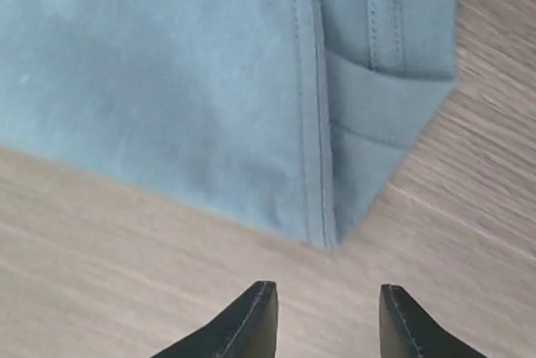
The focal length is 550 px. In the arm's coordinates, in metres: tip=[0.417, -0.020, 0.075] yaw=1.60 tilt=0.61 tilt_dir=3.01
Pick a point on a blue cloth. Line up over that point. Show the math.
Blue cloth: pixel (237, 55)
Where the gripper would land: (310, 235)
Offset right in the image ≈ -0.024 m
Offset up in the image ≈ 0.064 m
Image right, in the arm's axes = (cos(yaw), sin(yaw)) = (cos(1.60), sin(1.60)) = (-0.029, 1.000)
Image up, in the arm's axes = (-sin(yaw), cos(yaw)) = (-1.000, -0.029)
Move = offset right · image right + offset up · image up = -0.024 · (-0.029, 1.000) + 0.064 · (-1.000, -0.029) = (-0.063, -0.026) m
New position = tip + move = (0.417, -0.020) + (-0.063, -0.026) = (0.354, -0.046) m
Length of the move = √((-0.063)² + (-0.026)²) = 0.068 m
Lined up to begin with (within 0.02 m)? 0.068 ≥ 0.02, so no
